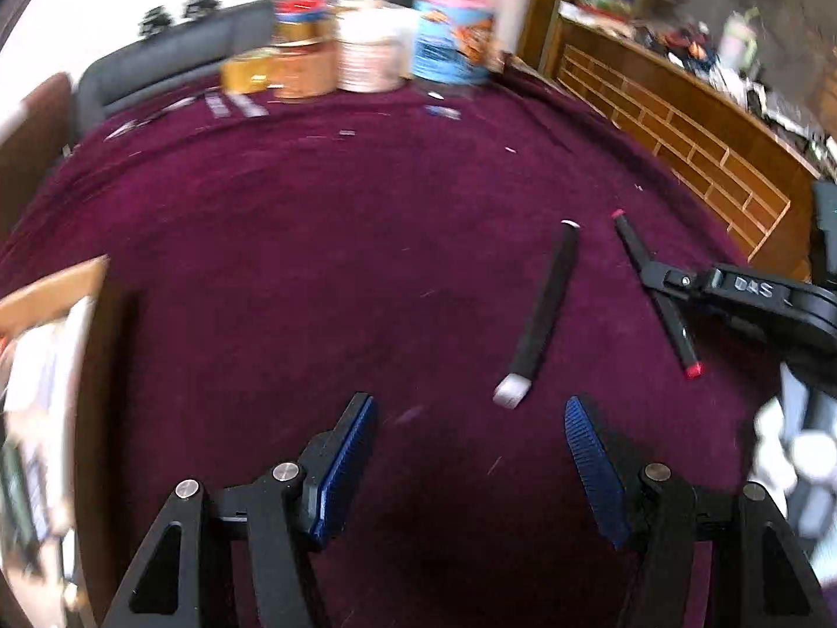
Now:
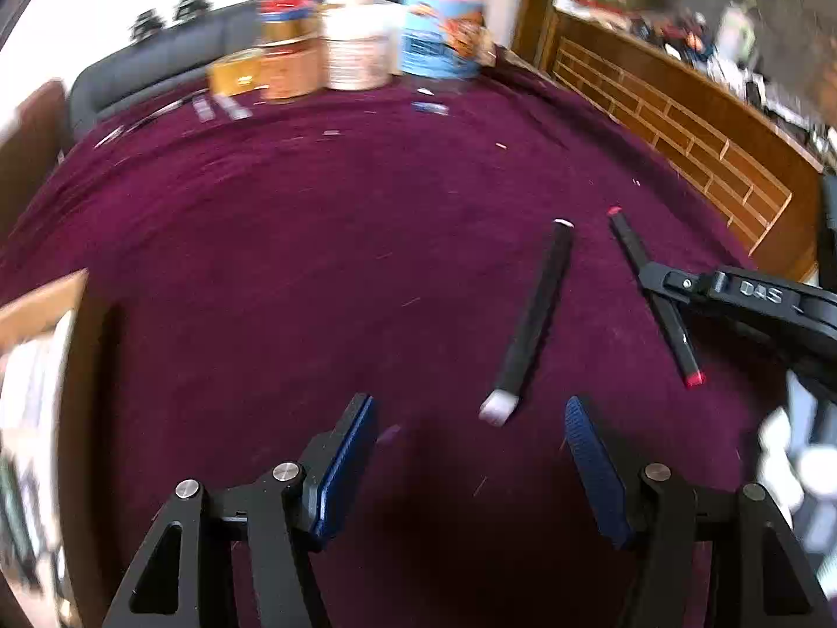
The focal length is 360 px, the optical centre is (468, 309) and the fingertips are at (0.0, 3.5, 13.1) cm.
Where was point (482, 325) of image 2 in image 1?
[491, 318]
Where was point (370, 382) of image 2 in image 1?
[381, 373]
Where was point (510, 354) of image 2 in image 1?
[520, 345]
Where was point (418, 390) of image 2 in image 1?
[431, 379]
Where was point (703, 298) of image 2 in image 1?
[700, 294]
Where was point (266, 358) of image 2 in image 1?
[281, 348]
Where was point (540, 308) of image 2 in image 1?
[548, 303]
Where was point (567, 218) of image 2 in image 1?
[573, 219]
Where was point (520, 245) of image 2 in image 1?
[528, 244]
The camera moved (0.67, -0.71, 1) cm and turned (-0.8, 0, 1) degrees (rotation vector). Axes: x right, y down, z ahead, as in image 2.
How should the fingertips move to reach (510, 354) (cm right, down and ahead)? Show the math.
Match in image 1: (520, 345)
Lens distortion: small
Without the rotation = (520, 345) rotated by (0.8, 0, -1) degrees = (521, 339)
Disparity in y = 339 - 354 = -15 px
Pixels from centre = 339 - 309 = 30 px
Depth = (focal length × move down - pixels from centre × move ahead) / disparity = (360 × (-0.71) - 30 × 1) / (-15) = (-255.6 - 30) / (-15) = -285.6 / (-15) = 19.0 cm
Right of the camera = (x - centre x) × depth / focal length = (510 - 468) × 19.0 / 360 = 2.2 cm
Down from the camera = (y - centre y) × depth / focal length = (354 - 309) × 19.0 / 360 = 2.4 cm
From the fingertips = (right, down, depth) - fingertips = (2.2, 2.4, 19.0) - (0.0, 3.5, 13.1) = (2.2, -1.1, 5.9) cm
Between the fingers? no
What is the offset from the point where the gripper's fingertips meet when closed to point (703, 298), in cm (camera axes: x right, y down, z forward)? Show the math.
Match in image 1: (700, 294)
Lens distortion: too large to triangulate
Depth ≈ 17.0 cm
Right of the camera ≈ 13.1 cm
Down from the camera ≈ -0.6 cm
From the fingertips = (right, down, depth) - fingertips = (13.1, -0.6, 17.0) - (0.0, 3.5, 13.1) = (13.1, -4.1, 3.9) cm
Between the fingers? no
